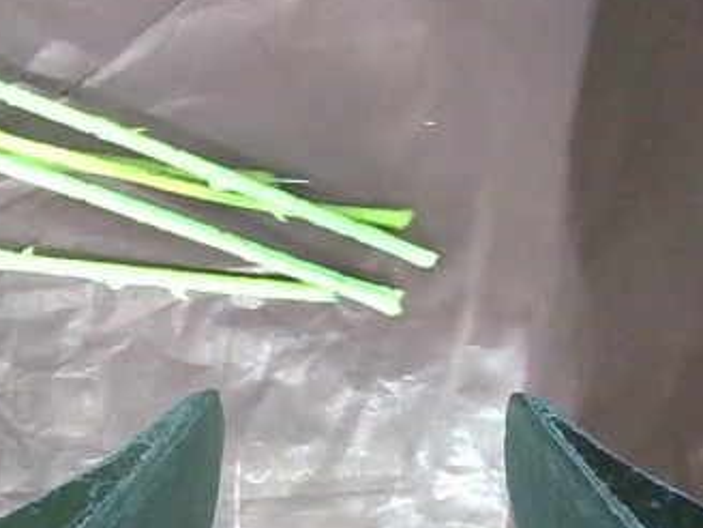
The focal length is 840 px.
Please determine how far apart the spot at pixel (313,71) and the spot at pixel (281,267) are. Answer in centimeters.
5.5 cm.
Please determine how far apart the spot at pixel (33,230) and the spot at pixel (517,28) are. Answer in centimeters.
14.9 cm.
Please determine how far apart the spot at pixel (258,168) and the spot at pixel (298,400) are. Answer in centimeters.
6.7 cm.
I want to know how far the spot at pixel (313,71) is from the camera. Answer in centimeters.
23.4 cm.
What's the depth of the spot at pixel (33,230) in this frame (centimeters)?
24.7 cm.
distance from camera to the spot at pixel (298,400) (centimeters)?
24.1 cm.
From this vantage point, how far off is the spot at pixel (258,168) (centimeters)?
23.9 cm.
